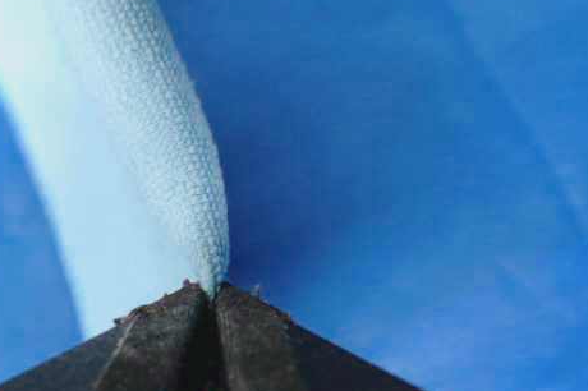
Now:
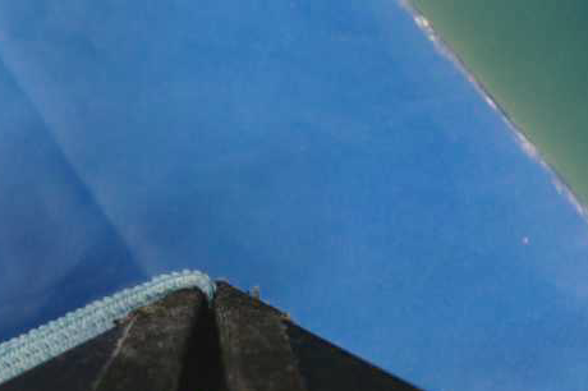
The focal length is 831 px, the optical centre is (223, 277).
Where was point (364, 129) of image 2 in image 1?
out of view
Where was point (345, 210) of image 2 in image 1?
out of view
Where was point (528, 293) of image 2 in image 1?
out of view
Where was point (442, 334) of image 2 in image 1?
out of view
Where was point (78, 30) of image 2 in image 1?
out of view
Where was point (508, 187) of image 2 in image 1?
out of view
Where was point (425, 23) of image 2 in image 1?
out of view
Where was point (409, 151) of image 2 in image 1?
out of view
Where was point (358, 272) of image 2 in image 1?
out of view
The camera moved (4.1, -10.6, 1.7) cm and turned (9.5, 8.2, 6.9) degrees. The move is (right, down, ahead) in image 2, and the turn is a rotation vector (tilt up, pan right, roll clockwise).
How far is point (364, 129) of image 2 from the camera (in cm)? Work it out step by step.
In image 1: out of view, so can't triangulate
Depth by eye ≈ 36.7 cm
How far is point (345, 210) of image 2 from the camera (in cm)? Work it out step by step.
In image 1: out of view, so can't triangulate
Depth by eye ≈ 35.5 cm
